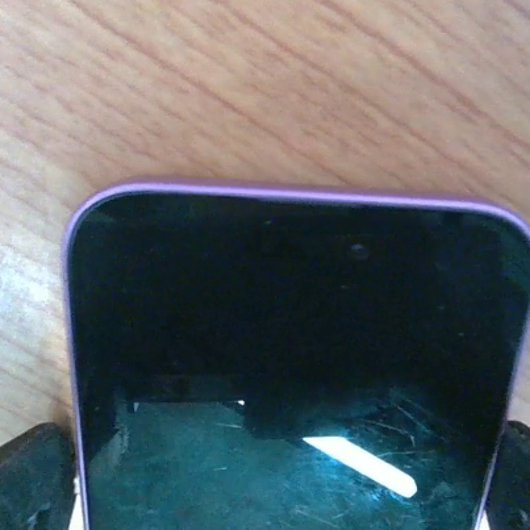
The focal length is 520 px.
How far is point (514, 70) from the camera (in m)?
0.08
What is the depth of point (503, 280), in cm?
7.9
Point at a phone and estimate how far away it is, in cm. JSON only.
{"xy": [296, 355], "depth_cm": 8.2}
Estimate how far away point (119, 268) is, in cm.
7.7
